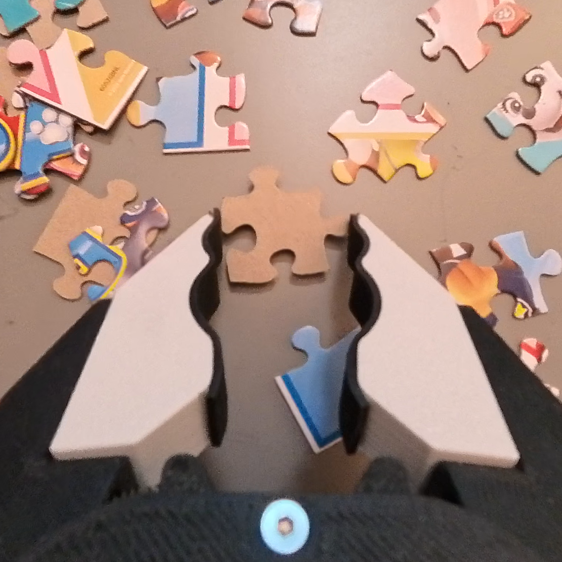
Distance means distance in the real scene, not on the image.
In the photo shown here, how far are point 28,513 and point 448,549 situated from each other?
55 mm

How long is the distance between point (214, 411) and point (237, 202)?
0.101m

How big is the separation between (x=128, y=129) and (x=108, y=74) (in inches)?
0.95

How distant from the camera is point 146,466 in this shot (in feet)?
0.219

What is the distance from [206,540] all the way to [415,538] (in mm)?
26

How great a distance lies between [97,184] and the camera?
6.33 inches

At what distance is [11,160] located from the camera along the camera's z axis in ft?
0.515

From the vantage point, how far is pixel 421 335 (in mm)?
84

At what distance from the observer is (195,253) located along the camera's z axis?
10.8 cm

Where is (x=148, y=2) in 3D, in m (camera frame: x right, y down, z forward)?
(-0.058, -0.122, 0.164)

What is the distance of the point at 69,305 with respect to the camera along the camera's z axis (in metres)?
0.157

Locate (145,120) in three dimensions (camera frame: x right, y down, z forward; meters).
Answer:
(-0.056, -0.067, 0.160)

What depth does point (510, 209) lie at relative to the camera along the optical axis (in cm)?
16.0

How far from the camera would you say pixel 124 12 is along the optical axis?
16.4 cm

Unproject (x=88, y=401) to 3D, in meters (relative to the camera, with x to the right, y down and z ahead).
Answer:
(-0.034, 0.020, 0.072)

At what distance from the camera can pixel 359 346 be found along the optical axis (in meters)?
0.081
